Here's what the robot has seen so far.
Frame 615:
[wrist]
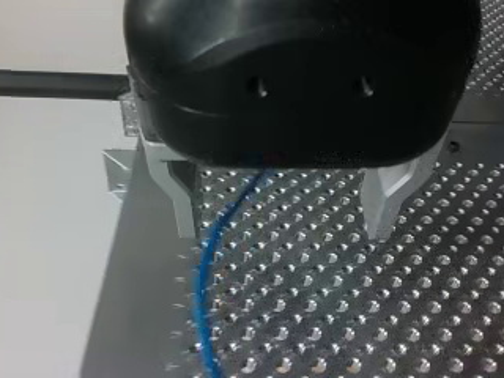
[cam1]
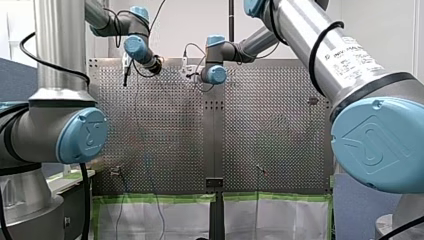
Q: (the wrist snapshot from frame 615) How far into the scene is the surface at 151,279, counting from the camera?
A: approximately 0.310 metres
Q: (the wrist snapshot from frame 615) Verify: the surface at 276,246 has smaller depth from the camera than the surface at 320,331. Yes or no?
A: no
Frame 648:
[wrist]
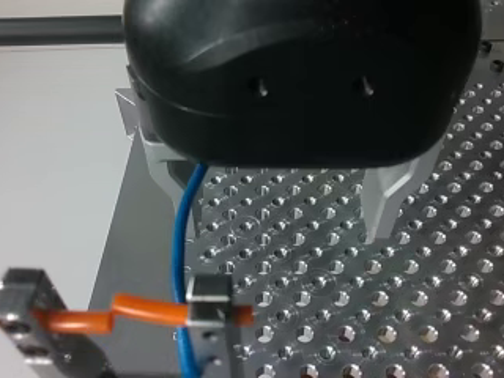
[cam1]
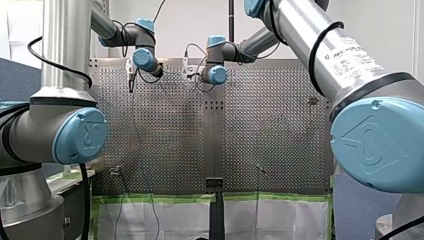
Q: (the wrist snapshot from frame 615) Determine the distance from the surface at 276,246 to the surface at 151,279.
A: approximately 0.089 metres
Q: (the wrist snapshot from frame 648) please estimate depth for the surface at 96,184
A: approximately 0.326 metres
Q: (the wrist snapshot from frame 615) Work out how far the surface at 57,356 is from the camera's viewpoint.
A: approximately 0.270 metres
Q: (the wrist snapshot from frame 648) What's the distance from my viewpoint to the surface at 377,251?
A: approximately 0.270 metres
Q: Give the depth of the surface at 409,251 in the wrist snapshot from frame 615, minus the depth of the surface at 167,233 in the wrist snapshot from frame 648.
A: 0.059 metres
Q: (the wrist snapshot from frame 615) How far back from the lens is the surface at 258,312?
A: approximately 0.295 metres
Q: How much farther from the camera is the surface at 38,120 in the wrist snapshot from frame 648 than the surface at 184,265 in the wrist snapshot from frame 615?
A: 0.063 metres
